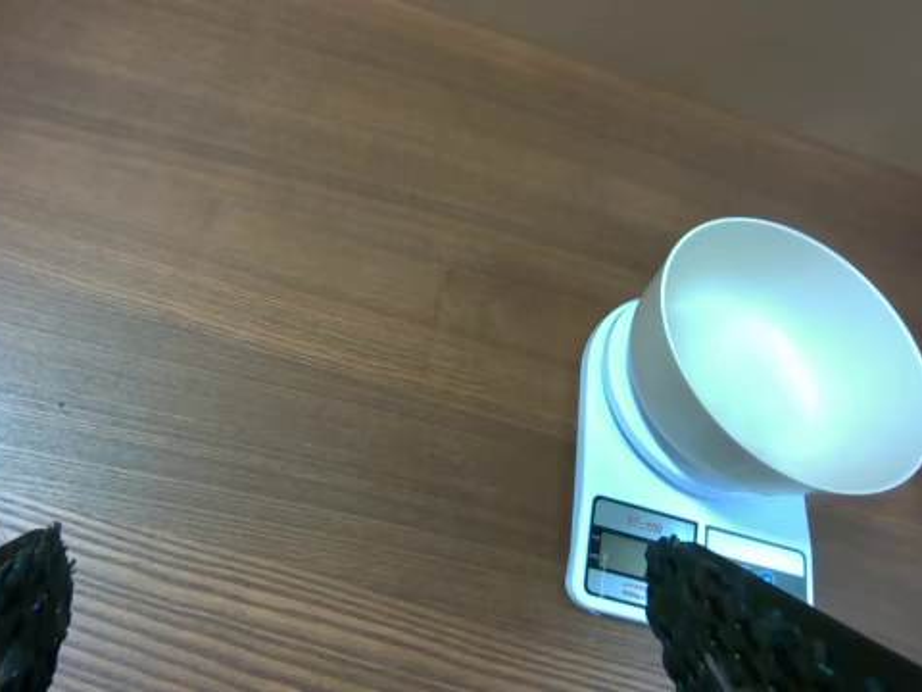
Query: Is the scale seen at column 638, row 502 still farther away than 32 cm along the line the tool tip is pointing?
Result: No.
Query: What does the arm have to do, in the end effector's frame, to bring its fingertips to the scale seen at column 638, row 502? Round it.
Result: 15 cm to the right, 17 cm down, 22 cm forward.
